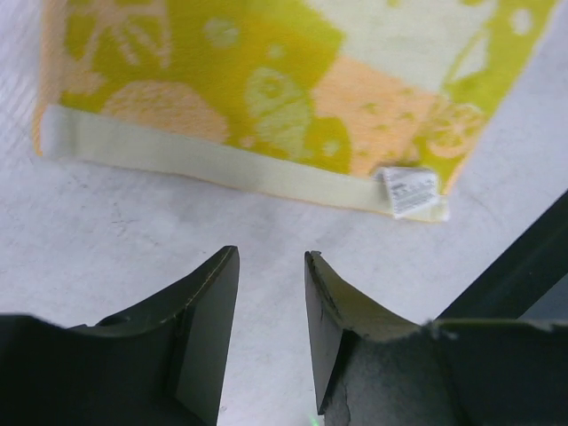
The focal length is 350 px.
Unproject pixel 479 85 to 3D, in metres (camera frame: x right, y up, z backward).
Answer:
(0.120, 0.080, -0.209)

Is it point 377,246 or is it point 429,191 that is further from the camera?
point 377,246

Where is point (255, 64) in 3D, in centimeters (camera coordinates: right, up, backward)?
(-1.2, 6.9, -15.6)

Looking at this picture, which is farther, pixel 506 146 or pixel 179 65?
pixel 506 146

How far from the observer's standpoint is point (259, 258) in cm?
21.3

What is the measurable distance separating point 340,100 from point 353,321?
0.135m

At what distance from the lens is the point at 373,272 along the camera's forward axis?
261 millimetres

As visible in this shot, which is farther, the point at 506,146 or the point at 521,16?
the point at 506,146

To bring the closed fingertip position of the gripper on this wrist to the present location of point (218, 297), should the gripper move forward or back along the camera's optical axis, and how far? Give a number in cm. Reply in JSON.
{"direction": "back", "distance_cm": 3.9}

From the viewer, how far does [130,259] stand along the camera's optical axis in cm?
18.2

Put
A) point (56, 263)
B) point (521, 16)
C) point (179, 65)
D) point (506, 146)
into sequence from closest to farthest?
point (179, 65) < point (56, 263) < point (521, 16) < point (506, 146)

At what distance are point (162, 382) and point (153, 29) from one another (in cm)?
13.0

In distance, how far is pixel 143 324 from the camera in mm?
70

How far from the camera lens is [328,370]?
7.4 centimetres

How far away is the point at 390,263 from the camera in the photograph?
263 mm

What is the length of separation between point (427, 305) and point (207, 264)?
0.836 ft

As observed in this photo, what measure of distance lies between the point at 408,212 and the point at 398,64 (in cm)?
9.1

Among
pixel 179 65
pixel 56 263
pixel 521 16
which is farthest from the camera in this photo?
pixel 521 16

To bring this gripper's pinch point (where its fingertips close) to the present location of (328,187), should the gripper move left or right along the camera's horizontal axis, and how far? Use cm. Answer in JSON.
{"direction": "right", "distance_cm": 3.2}

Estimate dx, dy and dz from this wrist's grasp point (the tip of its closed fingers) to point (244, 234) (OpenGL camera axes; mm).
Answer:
(-17, 7, -51)

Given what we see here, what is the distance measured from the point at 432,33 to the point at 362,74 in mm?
44

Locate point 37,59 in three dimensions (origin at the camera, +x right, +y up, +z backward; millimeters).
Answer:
(-91, 59, -128)

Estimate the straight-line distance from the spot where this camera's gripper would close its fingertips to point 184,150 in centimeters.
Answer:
6.5

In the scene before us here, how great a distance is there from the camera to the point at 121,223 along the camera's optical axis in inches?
6.71

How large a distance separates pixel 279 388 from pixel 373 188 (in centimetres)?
18.6

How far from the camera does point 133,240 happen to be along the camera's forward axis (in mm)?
177

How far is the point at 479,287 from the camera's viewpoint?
1.087 feet
